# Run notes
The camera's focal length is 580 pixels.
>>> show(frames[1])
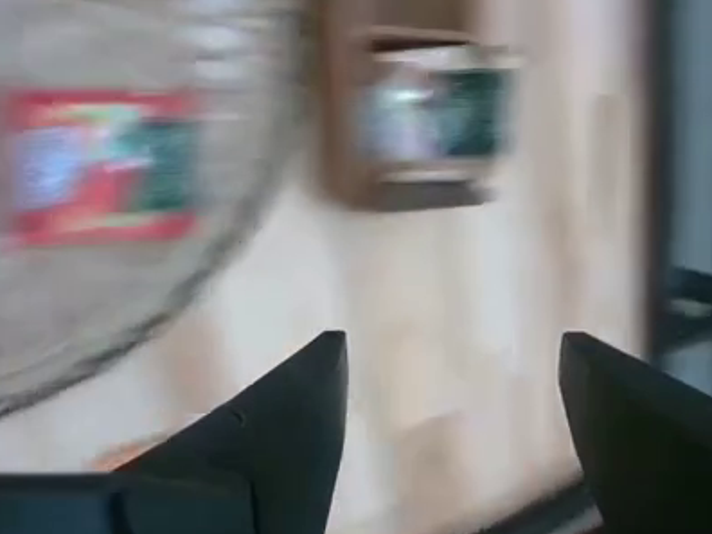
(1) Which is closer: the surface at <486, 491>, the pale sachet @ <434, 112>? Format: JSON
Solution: {"value": "pale sachet @ <434, 112>"}
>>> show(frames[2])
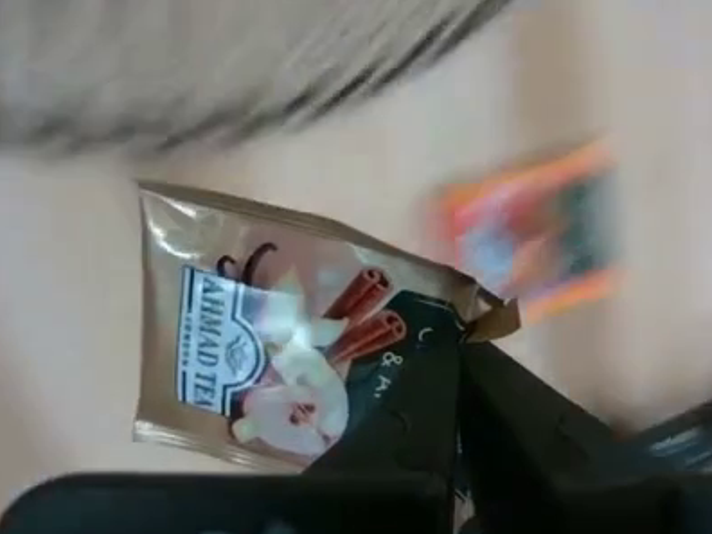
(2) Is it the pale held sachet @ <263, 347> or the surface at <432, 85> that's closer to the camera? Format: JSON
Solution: {"value": "pale held sachet @ <263, 347>"}
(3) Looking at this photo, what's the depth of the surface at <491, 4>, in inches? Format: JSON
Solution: {"value_in": 7.3}
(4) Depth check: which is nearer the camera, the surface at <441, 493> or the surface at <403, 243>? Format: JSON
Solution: {"value": "surface at <441, 493>"}
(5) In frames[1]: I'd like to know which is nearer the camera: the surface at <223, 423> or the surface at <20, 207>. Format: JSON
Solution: {"value": "surface at <223, 423>"}
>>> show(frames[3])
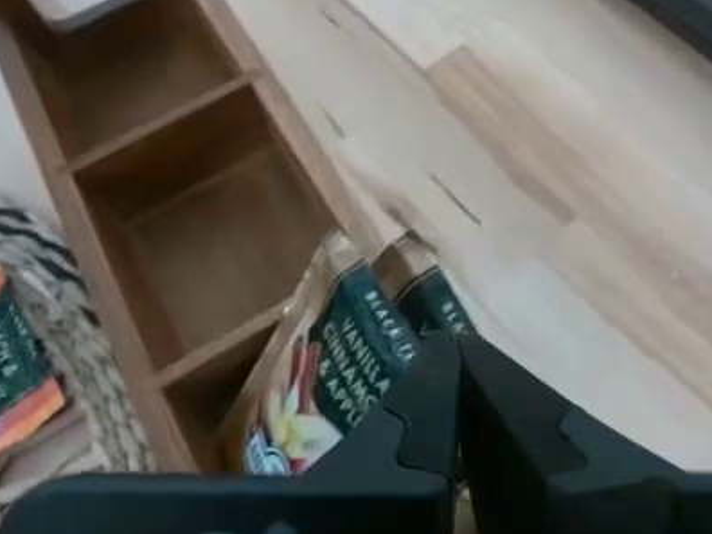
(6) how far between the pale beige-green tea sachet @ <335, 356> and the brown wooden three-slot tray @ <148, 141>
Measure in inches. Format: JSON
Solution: {"value_in": 4.1}
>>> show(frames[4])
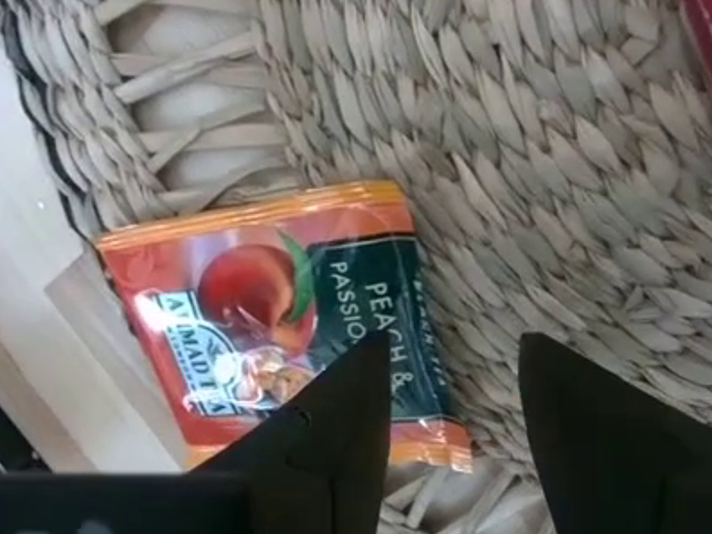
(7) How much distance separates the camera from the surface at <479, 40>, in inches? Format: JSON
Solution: {"value_in": 3.8}
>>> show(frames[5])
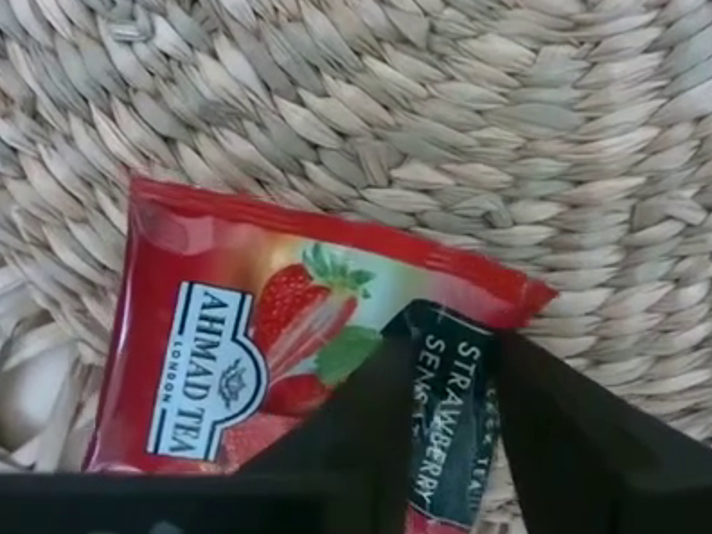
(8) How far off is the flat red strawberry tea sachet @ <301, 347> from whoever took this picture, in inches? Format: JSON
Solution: {"value_in": 4.0}
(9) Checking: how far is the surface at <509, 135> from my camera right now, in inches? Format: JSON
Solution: {"value_in": 3.8}
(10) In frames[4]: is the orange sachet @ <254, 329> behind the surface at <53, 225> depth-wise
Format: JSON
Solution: {"value": false}
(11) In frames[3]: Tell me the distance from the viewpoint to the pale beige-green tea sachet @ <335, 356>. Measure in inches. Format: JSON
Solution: {"value_in": 5.4}
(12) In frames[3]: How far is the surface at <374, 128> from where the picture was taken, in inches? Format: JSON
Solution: {"value_in": 9.4}
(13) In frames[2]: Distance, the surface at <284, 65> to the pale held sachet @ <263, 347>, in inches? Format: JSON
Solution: {"value_in": 3.8}
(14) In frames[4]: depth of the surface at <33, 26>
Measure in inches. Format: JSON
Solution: {"value_in": 5.2}
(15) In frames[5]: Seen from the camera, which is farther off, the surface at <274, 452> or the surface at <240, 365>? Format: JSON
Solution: {"value": "surface at <240, 365>"}
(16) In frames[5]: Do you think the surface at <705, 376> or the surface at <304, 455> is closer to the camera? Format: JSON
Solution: {"value": "surface at <304, 455>"}
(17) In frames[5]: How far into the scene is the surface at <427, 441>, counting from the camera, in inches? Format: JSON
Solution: {"value_in": 4.0}
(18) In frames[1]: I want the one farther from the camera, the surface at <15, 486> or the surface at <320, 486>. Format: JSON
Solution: {"value": "surface at <320, 486>"}
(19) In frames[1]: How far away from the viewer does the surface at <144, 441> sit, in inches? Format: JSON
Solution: {"value_in": 12.2}
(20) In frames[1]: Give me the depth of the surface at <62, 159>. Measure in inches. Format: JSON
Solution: {"value_in": 10.1}
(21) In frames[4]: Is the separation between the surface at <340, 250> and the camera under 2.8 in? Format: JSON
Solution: {"value": false}
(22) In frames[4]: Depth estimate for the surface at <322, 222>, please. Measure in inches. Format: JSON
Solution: {"value_in": 4.5}
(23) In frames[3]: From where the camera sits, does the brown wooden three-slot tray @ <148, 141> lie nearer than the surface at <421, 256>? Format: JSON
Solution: {"value": false}
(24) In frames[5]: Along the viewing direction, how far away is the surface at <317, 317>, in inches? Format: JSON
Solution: {"value_in": 4.0}
